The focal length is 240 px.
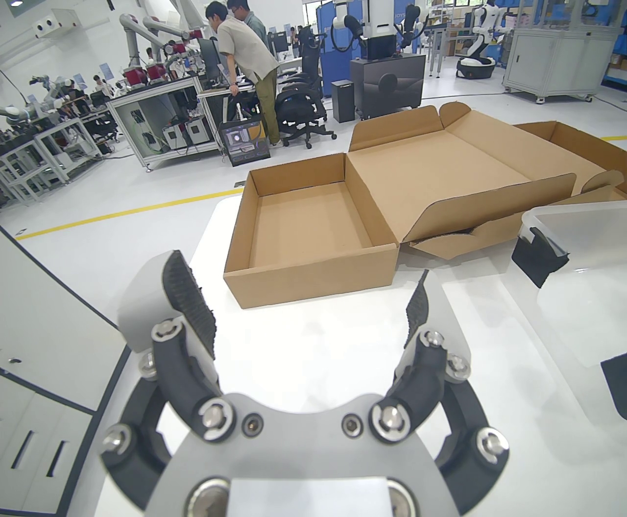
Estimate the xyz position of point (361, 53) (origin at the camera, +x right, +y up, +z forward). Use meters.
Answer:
(0.742, 2.662, 2.849)

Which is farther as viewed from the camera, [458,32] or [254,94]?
[458,32]

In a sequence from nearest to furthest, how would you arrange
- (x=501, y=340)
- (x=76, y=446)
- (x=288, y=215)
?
(x=501, y=340) < (x=288, y=215) < (x=76, y=446)

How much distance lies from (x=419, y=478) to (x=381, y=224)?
0.988 feet

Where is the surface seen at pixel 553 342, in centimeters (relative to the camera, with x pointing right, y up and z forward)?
(26.1, -8.5, 22.4)

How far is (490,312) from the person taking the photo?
10.24 inches

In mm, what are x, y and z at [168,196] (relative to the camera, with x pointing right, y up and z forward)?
(-1387, 673, 2364)

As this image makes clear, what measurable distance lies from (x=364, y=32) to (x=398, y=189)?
11.846ft

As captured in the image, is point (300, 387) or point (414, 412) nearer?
point (414, 412)

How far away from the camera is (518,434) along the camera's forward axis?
0.180m

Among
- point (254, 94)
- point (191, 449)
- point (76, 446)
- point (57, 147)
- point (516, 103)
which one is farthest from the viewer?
point (57, 147)

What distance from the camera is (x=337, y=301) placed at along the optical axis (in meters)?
0.304

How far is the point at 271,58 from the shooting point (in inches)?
90.13

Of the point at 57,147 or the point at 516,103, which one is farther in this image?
the point at 57,147

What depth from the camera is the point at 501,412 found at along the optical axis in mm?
194

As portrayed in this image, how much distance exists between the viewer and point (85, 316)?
88.4cm

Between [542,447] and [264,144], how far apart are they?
118.12 inches

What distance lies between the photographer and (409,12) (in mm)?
2536

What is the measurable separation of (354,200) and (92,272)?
6.813ft

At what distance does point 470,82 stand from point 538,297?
5.473m

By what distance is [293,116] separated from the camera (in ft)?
8.895

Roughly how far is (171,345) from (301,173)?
49.3cm

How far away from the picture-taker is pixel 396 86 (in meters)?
2.809
